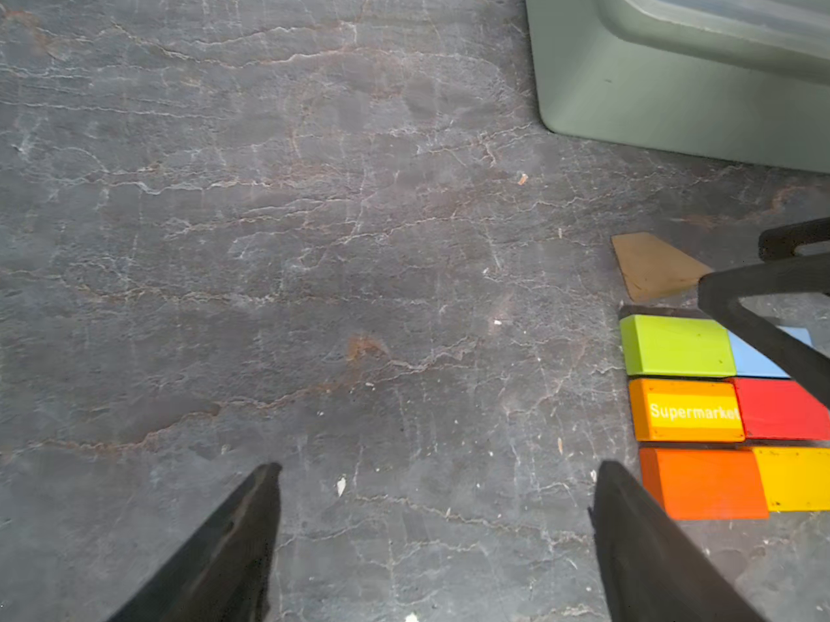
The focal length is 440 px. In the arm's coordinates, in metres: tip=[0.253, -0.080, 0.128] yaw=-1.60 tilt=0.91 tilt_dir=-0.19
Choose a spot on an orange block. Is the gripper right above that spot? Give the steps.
Orange block: at (706, 485)
Where the gripper would land: (381, 477)
Offset right in the image ≈ 0.163 m
Offset up in the image ≈ -0.003 m
Image right, in the arm's axes = (cos(yaw), sin(yaw)) = (cos(-1.60), sin(-1.60)) = (-0.029, -1.000)
Image up, in the arm's axes = (-sin(yaw), cos(yaw)) = (1.000, -0.029)
Move = offset right × image right + offset up × image up = 0.163 × (-0.029, -1.000) + (-0.003) × (1.000, -0.029) = (-0.008, -0.163) m
Goal = tip + move = (0.253, -0.080) + (-0.008, -0.163) = (0.245, -0.243) m
Distance to move = √((-0.008)² + (-0.163)²) = 0.163 m
Lined up (within 0.02 m)? 0.163 ≥ 0.02, so no
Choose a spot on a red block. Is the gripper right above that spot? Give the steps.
Red block: at (780, 412)
Where the gripper would land: (381, 477)
Offset right in the image ≈ 0.219 m
Offset up in the image ≈ 0.030 m
Image right, in the arm's axes = (cos(yaw), sin(yaw)) = (cos(-1.60), sin(-1.60)) = (-0.029, -1.000)
Image up, in the arm's axes = (-sin(yaw), cos(yaw)) = (1.000, -0.029)
Move = offset right × image right + offset up × image up = 0.219 × (-0.029, -1.000) + 0.030 × (1.000, -0.029) = (0.024, -0.220) m
Goal = tip + move = (0.253, -0.080) + (0.024, -0.220) = (0.277, -0.300) m
Distance to move = √(0.024² + (-0.220)²) = 0.221 m
Lined up (within 0.02 m)? 0.221 ≥ 0.02, so no
